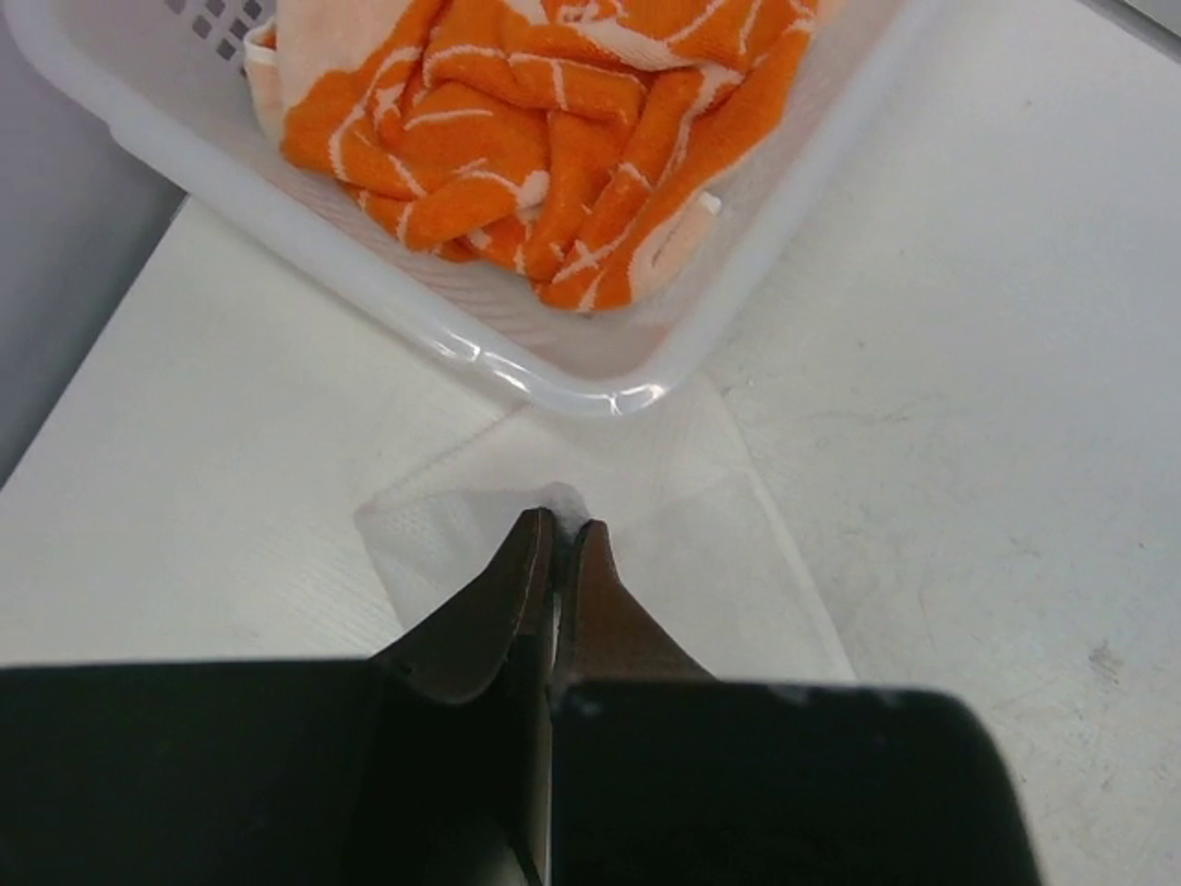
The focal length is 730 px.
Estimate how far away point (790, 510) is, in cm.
33.8
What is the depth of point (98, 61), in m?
0.241
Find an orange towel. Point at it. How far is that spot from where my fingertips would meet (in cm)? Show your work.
Where the fingertips would meet: at (562, 535), depth ~ 14.9 cm
Orange towel: at (547, 139), depth ~ 29.5 cm
Forward = object depth - fingertip depth = 29.5 - 14.9 = 14.6 cm
Right of the fingertips ~ -1.1 cm
Down from the fingertips ~ -14.4 cm
Distance = sqrt(forward**2 + right**2 + down**2) = sqrt(14.6**2 + (-1.1)**2 + (-14.4)**2) = 20.5 cm
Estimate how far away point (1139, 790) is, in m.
0.336
